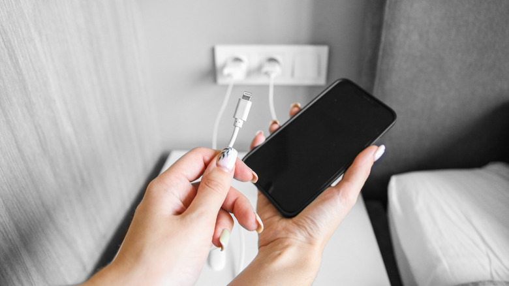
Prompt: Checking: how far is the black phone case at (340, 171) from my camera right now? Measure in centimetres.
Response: 34.9 centimetres

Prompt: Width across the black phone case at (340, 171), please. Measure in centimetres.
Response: 6.7 centimetres

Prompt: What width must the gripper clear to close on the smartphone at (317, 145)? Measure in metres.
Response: 0.069 metres

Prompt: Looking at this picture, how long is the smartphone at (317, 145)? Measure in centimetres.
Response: 13.5 centimetres

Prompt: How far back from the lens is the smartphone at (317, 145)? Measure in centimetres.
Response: 36.6 centimetres

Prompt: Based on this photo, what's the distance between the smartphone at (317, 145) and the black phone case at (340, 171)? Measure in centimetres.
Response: 3.3 centimetres

